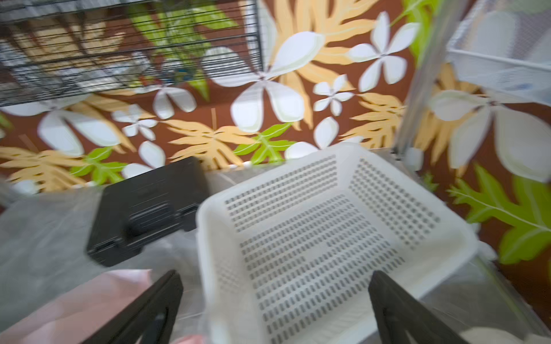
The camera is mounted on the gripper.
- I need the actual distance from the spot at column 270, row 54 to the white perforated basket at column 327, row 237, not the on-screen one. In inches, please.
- Best guess: 14.8 in.
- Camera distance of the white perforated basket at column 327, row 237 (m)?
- Looks like 0.379 m.
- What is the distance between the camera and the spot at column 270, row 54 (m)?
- The spot at column 270, row 54 sits about 0.419 m away.
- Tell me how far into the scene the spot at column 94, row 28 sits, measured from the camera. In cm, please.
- I'd say 36.8 cm.
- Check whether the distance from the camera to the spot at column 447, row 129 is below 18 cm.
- Nope
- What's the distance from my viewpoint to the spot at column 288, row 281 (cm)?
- Its depth is about 33.0 cm.
